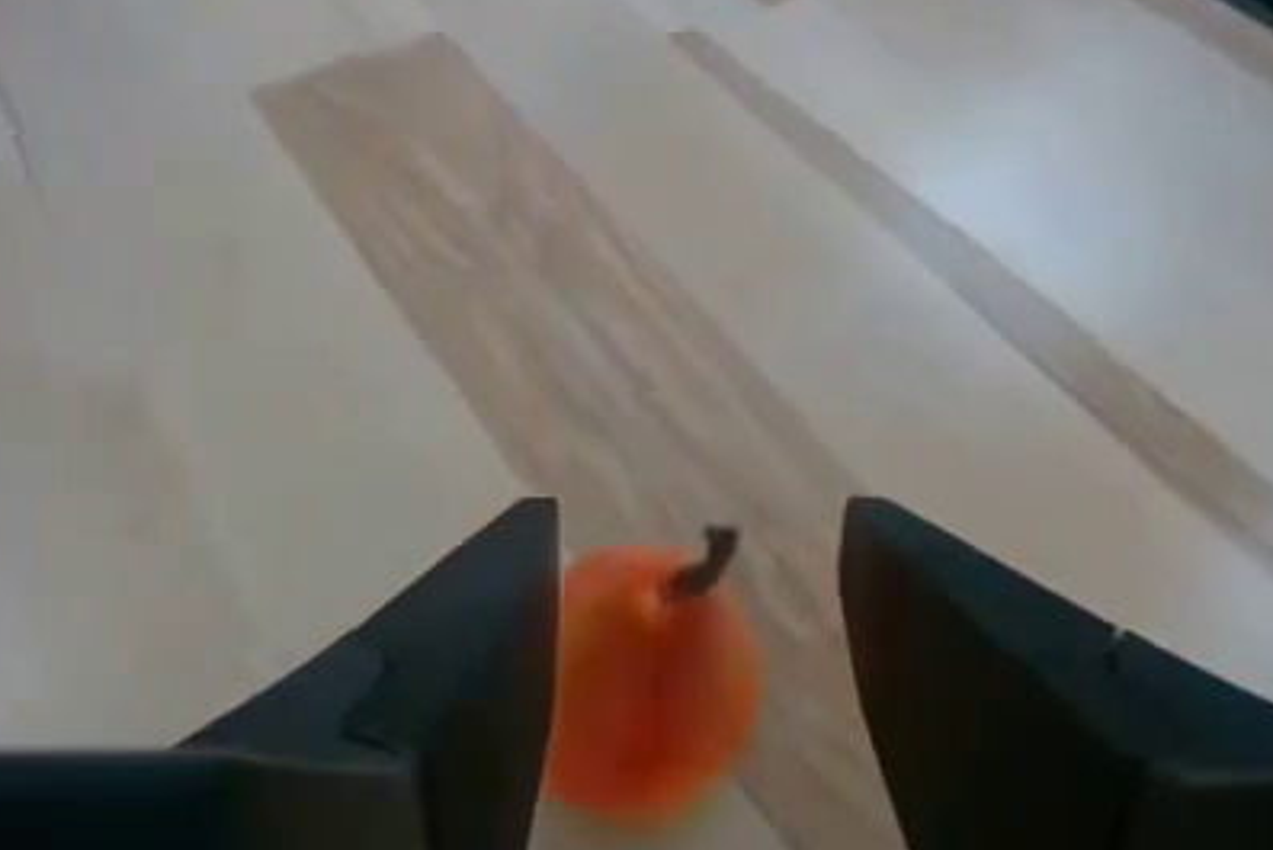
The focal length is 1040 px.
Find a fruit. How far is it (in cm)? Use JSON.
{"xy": [655, 710], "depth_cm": 11.9}
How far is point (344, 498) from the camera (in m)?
0.161
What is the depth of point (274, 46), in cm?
23.3
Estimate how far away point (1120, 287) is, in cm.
20.4
